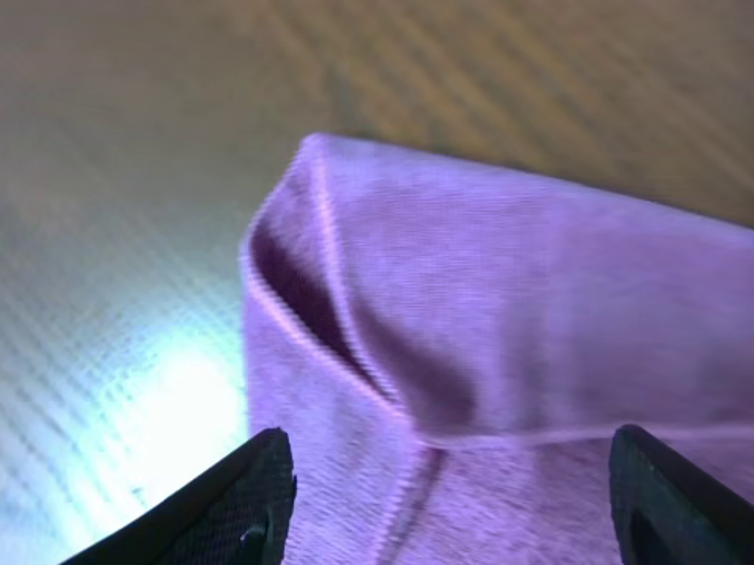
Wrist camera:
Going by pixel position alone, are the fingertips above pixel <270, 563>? Yes.
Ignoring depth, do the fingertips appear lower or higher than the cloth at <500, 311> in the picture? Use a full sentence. The fingertips are lower in the picture.
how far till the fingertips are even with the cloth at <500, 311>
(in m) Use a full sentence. Ignoring sideways offset, the cloth at <500, 311> is ahead of the fingertips along the approach axis by 0.088 m.
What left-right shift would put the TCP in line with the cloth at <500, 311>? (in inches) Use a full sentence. To be in line with the cloth at <500, 311>, the fingertips should slide 0.8 in to the right.
